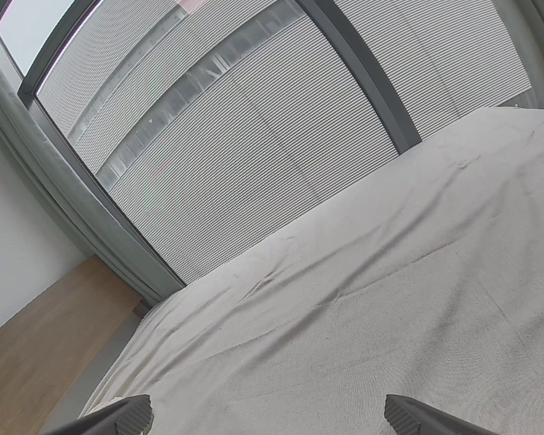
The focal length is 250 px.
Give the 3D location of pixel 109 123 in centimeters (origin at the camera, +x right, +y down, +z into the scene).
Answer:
(-84.3, -52.8, 119.1)

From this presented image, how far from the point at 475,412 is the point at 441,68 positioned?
1199 millimetres

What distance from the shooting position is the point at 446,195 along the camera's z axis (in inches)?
19.36

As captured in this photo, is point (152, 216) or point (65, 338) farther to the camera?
point (152, 216)

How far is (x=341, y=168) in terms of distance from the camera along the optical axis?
1135mm

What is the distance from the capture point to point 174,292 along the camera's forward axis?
1.32m

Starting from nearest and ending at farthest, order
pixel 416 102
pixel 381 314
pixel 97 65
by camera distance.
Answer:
pixel 381 314 < pixel 416 102 < pixel 97 65

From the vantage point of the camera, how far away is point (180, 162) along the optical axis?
3.973 feet

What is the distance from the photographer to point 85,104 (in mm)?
1171

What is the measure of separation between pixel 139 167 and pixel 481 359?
1.44 m

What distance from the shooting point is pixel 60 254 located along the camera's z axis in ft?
3.77

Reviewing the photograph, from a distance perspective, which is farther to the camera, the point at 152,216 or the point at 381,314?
the point at 152,216

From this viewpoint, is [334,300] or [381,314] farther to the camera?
[334,300]

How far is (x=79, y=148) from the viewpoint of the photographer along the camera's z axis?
1.25m

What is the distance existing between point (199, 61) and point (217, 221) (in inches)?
30.10

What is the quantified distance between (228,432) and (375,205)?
0.63 m

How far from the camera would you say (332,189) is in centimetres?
116.0

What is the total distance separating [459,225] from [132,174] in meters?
1.39

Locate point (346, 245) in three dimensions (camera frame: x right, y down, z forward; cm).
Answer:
(17.5, 6.2, 57.9)

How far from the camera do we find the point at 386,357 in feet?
0.86

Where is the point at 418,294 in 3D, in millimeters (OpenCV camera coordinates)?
(211, 101, 319)

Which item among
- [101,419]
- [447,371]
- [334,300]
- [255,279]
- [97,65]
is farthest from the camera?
[97,65]

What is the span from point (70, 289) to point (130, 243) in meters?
0.39
